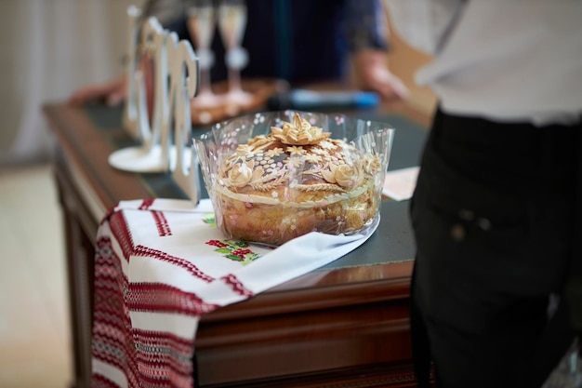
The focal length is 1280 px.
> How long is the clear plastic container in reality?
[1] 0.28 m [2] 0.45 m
1
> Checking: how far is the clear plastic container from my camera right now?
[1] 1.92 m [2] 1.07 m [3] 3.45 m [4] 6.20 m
1
